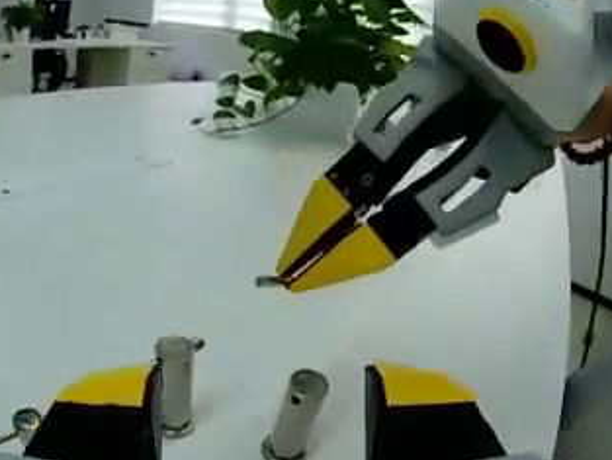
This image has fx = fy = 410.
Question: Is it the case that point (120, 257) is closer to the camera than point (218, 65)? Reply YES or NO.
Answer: YES

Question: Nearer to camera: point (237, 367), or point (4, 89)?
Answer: point (237, 367)

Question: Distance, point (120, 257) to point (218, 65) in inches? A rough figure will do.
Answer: 132

